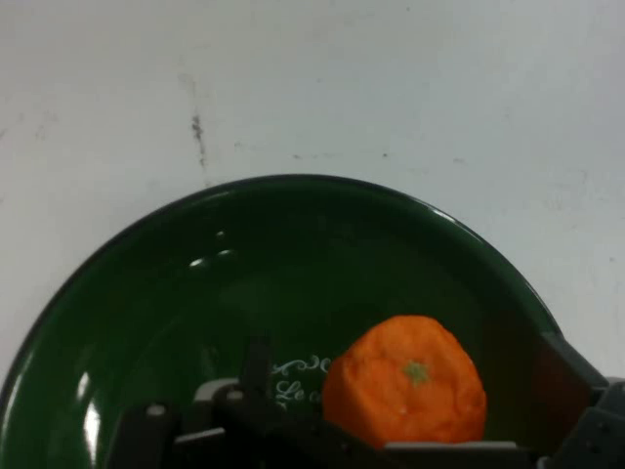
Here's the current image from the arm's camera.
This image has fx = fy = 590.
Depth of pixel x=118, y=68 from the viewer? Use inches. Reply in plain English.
Relative to the camera, pixel x=118, y=68 sits at a depth of 14.2 in.
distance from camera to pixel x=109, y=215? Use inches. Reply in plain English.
The camera is separated from pixel x=109, y=215 by 12.0 in.
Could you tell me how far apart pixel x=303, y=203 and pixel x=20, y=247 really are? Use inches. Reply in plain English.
Measured in 3D, the distance from pixel x=303, y=203 to pixel x=20, y=247 is 5.7 in.
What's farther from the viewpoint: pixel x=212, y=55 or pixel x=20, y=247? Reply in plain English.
For pixel x=212, y=55 versus pixel x=20, y=247, the deeper object is pixel x=212, y=55.
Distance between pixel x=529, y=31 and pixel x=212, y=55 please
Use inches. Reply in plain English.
The actual distance between pixel x=529, y=31 and pixel x=212, y=55 is close to 7.7 in.
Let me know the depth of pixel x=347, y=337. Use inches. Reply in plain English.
The range from the camera to pixel x=347, y=337 is 10.5 in.
